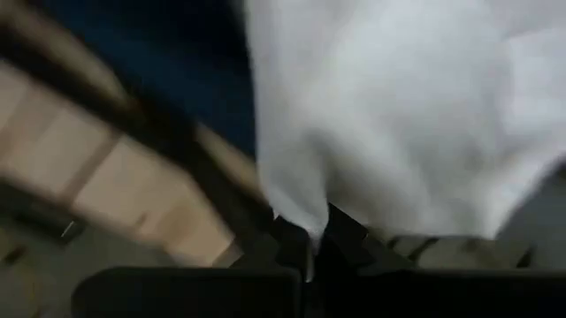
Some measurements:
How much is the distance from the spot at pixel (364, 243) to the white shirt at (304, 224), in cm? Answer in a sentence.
The 3D distance between the spot at pixel (364, 243) and the white shirt at (304, 224) comes to 1.8 centimetres.
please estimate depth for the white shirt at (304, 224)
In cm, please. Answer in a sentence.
Measured from the camera, the white shirt at (304, 224) is 8.1 centimetres away.
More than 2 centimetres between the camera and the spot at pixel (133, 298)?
yes
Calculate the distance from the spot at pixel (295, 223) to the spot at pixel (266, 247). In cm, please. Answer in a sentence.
The spot at pixel (295, 223) and the spot at pixel (266, 247) are 1.6 centimetres apart.
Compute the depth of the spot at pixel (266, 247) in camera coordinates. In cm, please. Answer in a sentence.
Judging by eye, the spot at pixel (266, 247) is 6.6 centimetres from the camera.
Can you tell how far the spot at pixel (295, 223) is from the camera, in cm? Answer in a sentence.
The range from the camera to the spot at pixel (295, 223) is 8.0 centimetres.
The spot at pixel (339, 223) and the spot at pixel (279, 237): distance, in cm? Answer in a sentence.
The Euclidean distance from the spot at pixel (339, 223) to the spot at pixel (279, 237) measures 1.9 centimetres.
